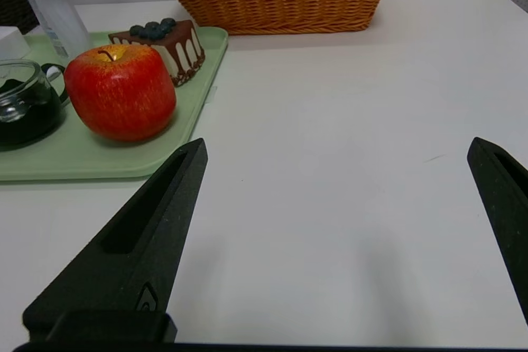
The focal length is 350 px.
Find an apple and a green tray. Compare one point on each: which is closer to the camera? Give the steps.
Apple: at (117, 77), depth ≈ 24.5 cm
Green tray: at (72, 154), depth ≈ 28.2 cm
Compare the depths: 24.5 < 28.2
Answer: apple
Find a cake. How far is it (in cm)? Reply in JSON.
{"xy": [170, 36], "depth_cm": 33.9}
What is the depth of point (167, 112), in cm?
28.6
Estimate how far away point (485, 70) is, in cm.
36.4
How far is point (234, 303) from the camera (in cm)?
18.3
